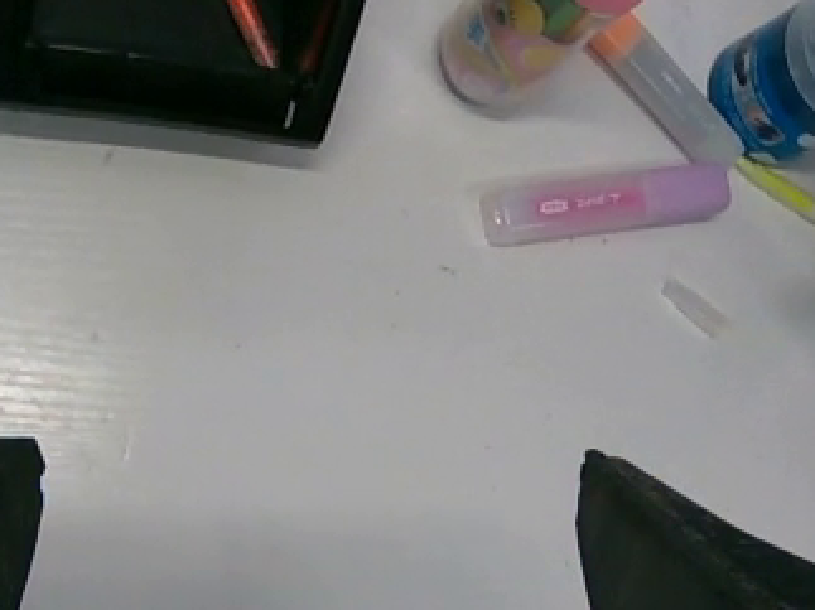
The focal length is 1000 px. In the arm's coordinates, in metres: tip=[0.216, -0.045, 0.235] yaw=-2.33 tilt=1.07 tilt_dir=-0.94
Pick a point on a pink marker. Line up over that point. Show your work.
Pink marker: pixel (571, 207)
Where the gripper would land: (132, 493)
Gap right in the picture ≈ 0.175 m
Gap up in the picture ≈ 0.122 m
Picture right, in the arm's axes = (cos(yaw), sin(yaw)) = (cos(-2.33), sin(-2.33)) = (-0.688, -0.725)
Picture up, in the arm's axes = (-sin(yaw), cos(yaw)) = (0.725, -0.688)
Move = gap right × picture right + gap up × picture up = 0.175 × (-0.688, -0.725) + 0.122 × (0.725, -0.688) = (-0.032, -0.211) m
Goal = tip + move = (0.216, -0.045) + (-0.032, -0.211) = (0.184, -0.256) m
Length of the move = √((-0.032)² + (-0.211)²) = 0.213 m
Lined up already (within 0.02 m)? 0.213 ≥ 0.02, so no
